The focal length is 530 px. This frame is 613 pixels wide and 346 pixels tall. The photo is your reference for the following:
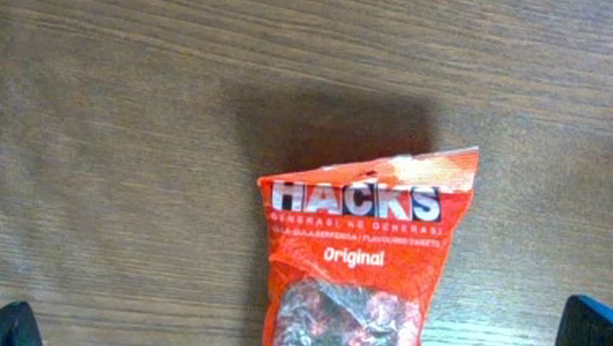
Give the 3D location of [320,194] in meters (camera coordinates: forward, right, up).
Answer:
(0.272, 0.007, -0.011)

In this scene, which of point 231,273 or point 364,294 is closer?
point 364,294

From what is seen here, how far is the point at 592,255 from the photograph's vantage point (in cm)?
32.6

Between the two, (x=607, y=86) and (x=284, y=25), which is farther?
(x=607, y=86)

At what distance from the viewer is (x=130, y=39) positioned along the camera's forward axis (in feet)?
0.904

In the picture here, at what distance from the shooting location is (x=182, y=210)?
0.297 m

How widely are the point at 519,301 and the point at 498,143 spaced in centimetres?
10.0

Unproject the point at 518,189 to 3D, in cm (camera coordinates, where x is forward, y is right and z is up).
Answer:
(31.2, 12.5, -0.9)

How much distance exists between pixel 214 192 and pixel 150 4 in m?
0.107

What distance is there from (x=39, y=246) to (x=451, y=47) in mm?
255

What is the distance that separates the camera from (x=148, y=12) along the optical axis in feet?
0.897

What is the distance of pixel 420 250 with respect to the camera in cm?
27.7

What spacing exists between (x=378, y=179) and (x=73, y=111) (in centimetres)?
16.7

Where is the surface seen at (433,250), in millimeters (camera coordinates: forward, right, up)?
(278, 66, -40)

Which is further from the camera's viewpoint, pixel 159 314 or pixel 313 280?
pixel 159 314

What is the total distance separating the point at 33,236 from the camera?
11.50 inches

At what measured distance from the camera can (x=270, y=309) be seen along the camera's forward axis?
293 mm

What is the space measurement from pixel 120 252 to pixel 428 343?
191mm

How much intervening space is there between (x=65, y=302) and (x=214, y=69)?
157 mm

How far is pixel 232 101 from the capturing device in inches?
11.31

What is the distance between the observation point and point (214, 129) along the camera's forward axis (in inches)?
11.39
